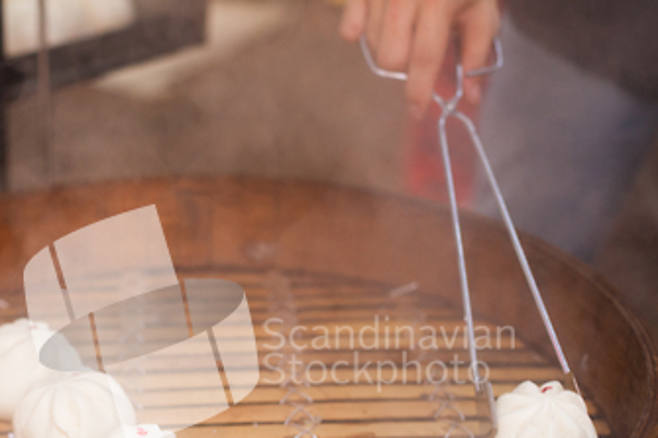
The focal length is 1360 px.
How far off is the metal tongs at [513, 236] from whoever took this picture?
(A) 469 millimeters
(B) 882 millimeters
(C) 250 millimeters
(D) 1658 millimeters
(B)

